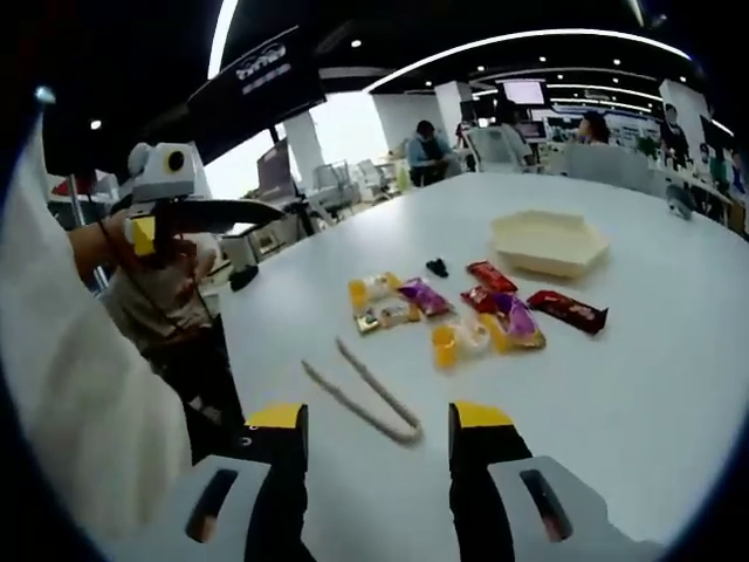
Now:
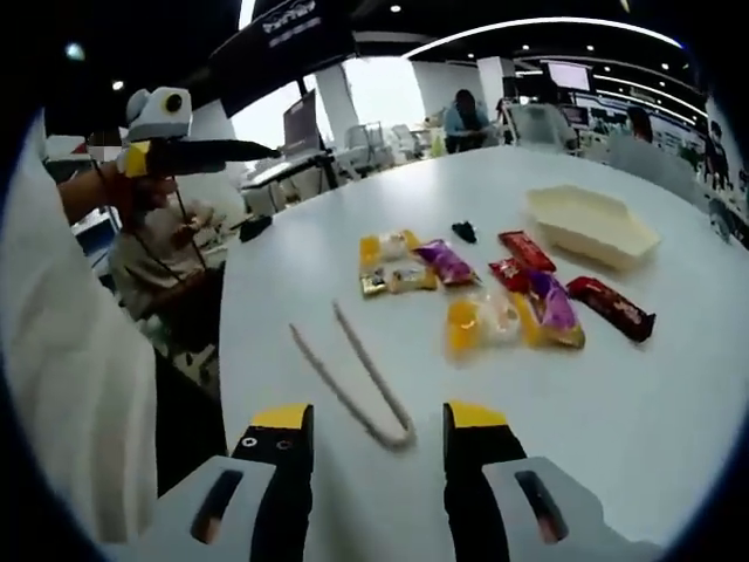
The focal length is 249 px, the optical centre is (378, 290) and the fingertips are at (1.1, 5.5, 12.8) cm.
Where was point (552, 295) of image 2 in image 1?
[514, 310]
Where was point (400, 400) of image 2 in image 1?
[407, 407]
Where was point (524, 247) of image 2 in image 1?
[488, 275]
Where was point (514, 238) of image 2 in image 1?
[480, 268]
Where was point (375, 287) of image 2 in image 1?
[369, 325]
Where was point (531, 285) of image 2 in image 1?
[497, 306]
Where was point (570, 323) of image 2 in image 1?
[530, 330]
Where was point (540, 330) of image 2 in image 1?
[506, 340]
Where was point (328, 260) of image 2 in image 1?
[318, 302]
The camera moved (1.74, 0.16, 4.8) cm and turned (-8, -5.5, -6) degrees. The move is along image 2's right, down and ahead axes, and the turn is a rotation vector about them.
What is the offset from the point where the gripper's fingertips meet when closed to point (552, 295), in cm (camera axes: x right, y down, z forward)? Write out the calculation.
In image 1: (514, 310)
Lens distortion: too large to triangulate
Estimated depth ~ 15.5 cm
Right of the camera ~ 13.2 cm
Down from the camera ~ 0.4 cm
From the fingertips = (right, down, depth) - fingertips = (13.2, 0.4, 15.5) - (1.1, 5.5, 12.8) = (12.1, -5.1, 2.7) cm
Between the fingers? no
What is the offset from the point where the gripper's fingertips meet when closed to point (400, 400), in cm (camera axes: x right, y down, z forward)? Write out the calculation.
In image 1: (407, 407)
Lens distortion: too large to triangulate
Estimated depth ~ 14.6 cm
Right of the camera ~ 1.4 cm
Down from the camera ~ 7.0 cm
From the fingertips = (right, down, depth) - fingertips = (1.4, 7.0, 14.6) - (1.1, 5.5, 12.8) = (0.3, 1.5, 1.8) cm
Between the fingers? no
